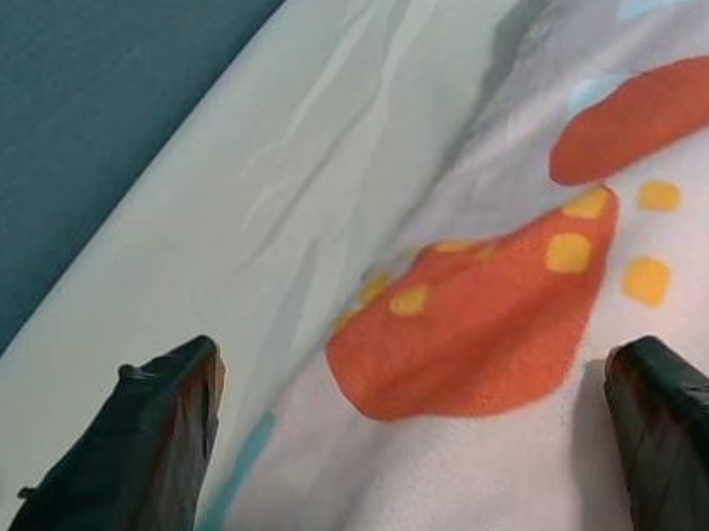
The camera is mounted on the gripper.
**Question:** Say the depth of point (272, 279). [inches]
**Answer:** The camera is 13.0 in from point (272, 279).

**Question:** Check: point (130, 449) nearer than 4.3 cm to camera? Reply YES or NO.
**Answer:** NO

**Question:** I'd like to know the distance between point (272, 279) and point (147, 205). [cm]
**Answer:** About 9.0 cm apart.

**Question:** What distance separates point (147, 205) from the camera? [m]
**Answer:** Roughly 0.371 m.

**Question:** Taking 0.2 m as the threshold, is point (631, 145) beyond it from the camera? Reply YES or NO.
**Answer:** NO

